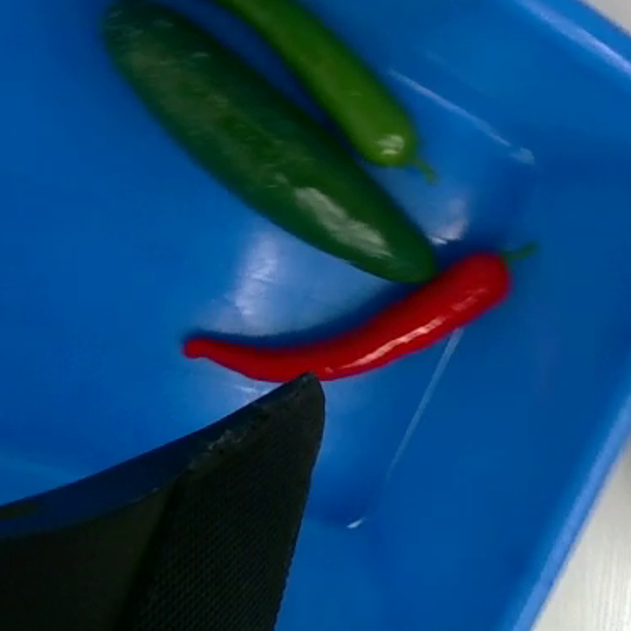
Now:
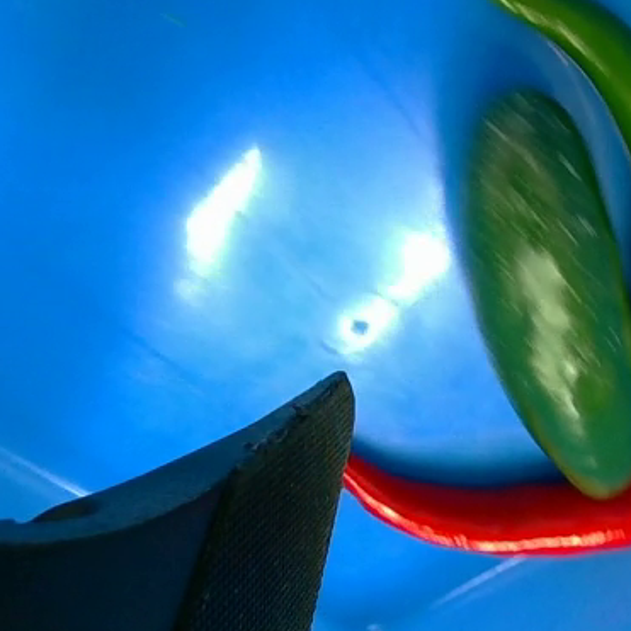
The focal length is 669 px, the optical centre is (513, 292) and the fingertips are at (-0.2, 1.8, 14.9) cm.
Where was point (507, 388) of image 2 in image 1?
[285, 226]
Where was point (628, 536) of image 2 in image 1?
[461, 308]
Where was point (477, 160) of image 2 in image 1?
[126, 70]
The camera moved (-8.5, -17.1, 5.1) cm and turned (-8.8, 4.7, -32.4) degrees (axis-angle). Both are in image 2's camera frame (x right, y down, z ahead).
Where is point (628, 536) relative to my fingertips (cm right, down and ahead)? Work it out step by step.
In image 1: (461, 308)
Lens distortion: small
With the camera's turn undone = (461, 308) rotated by (8.8, -4.7, 32.4) degrees = (435, 163)
Disparity in y = 163 − 536 = -373 px
Pixels from centre = 163 − 292 = -129 px
Depth = (focal length × move down − pixels from centre × move ahead) / disparity = (669 × (-17.1) − (-129) × 5.1) / (-373) = (-11439.9 − (-657.9)) / (-373) = -10782 / (-373) = 28.9 cm
Right of the camera = (x − centre x) × depth / focal length = (628 − 513) × 28.9 / 669 = 5.0 cm
Down from the camera = (y − centre y) × depth / focal length = (536 − 292) × 28.9 / 669 = 10.5 cm
Offset = (right, down, depth) − fingertips = (5.0, 10.5, 28.9) − (-0.2, 1.8, 14.9) = (5.2, 8.7, 14.0) cm
Is that point where the fingertips would close? no
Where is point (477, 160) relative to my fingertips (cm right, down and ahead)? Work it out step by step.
In image 1: (126, 70)
Lens distortion: small
With the camera's turn undone = (126, 70) rotated by (8.8, -4.7, 32.4) degrees = (251, -280)
Disparity in y = -280 − 160 = -440 px
Pixels from centre = -280 − 292 = -572 px
Depth = (focal length × move down − pixels from centre × move ahead) / disparity = (669 × (-17.1) − (-572) × 5.1) / (-440) = (-11439.9 − (-2917.2)) / (-440) = -8522.7 / (-440) = 19.4 cm
Right of the camera = (x − centre x) × depth / focal length = (477 − 513) × 19.4 / 669 = -1.0 cm
Down from the camera = (y − centre y) × depth / focal length = (160 − 292) × 19.4 / 669 = -3.8 cm
Offset = (right, down, depth) − fingertips = (-1.0, -3.8, 19.4) − (-0.2, 1.8, 14.9) = (-0.8, -5.6, 4.5) cm
Is that point where the fingertips would close? no
